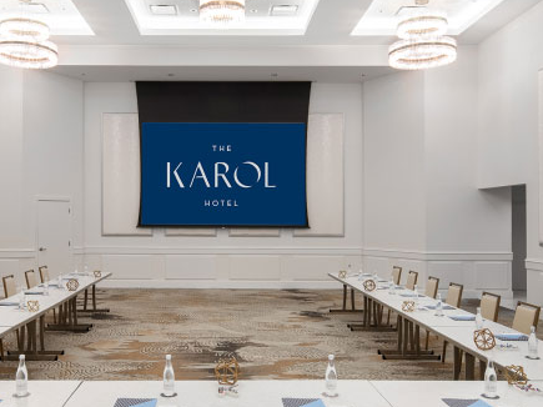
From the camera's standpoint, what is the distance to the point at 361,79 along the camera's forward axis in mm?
14391

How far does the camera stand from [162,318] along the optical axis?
10.6m

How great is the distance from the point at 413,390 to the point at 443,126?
10.1m

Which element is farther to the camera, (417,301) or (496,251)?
(496,251)

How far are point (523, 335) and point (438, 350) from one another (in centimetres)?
296

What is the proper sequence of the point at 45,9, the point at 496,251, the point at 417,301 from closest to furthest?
the point at 417,301 → the point at 45,9 → the point at 496,251

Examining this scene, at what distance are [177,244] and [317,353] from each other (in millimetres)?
6979

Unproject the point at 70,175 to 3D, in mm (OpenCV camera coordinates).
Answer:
(-4419, -622, 13958)

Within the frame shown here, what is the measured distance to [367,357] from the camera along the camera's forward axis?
8.13 m

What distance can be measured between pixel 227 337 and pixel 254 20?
6179 mm

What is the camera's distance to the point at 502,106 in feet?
40.3

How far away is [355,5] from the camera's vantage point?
10315 millimetres

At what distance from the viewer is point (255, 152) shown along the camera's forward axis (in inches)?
575

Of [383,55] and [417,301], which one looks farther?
[383,55]

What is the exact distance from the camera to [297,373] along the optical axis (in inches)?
283

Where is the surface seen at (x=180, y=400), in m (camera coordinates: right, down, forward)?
(-0.52, 1.10, 3.70)

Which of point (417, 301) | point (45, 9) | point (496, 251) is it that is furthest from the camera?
point (496, 251)

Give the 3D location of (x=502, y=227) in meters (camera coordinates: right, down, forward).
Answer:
(4.63, 0.46, 13.62)

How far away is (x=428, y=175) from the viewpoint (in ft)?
44.0

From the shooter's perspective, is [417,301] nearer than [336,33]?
Yes

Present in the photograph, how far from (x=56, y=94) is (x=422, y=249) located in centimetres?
831

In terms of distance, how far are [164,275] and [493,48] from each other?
8273 mm

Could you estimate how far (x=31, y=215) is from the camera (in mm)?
13201
